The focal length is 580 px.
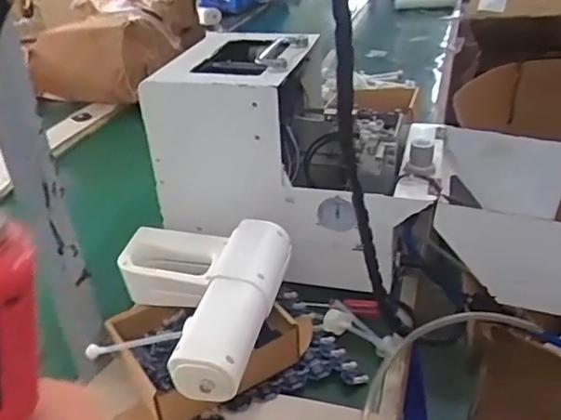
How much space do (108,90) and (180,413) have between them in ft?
3.22

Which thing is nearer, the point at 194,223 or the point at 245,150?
the point at 245,150

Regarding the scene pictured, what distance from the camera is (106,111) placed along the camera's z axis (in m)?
1.42

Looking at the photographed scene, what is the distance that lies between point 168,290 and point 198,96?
0.22 metres

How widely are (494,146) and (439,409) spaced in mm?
780

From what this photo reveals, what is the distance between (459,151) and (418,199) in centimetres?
20.9

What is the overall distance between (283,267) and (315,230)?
7.8 cm

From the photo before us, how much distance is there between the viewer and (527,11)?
226.2cm

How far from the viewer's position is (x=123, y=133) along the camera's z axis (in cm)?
142.2

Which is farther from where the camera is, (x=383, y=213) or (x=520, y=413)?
(x=520, y=413)

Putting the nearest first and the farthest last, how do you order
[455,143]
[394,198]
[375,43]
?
[394,198] < [455,143] < [375,43]

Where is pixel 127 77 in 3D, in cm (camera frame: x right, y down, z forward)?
(-35.3, -30.7, 134.4)

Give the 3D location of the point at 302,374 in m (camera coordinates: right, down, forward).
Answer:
(0.024, 0.179, 0.629)

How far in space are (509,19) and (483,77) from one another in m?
0.58

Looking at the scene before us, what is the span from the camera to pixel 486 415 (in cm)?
84.4

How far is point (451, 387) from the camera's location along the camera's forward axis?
1.38 metres

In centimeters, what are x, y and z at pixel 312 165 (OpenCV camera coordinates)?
(4.2, -5.8, 76.7)

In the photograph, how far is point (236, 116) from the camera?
0.67m

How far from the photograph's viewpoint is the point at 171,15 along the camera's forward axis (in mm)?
1518

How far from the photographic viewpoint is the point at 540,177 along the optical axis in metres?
0.83

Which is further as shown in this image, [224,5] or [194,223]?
[224,5]

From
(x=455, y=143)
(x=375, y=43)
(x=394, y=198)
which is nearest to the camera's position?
(x=394, y=198)

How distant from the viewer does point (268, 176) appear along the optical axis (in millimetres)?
697
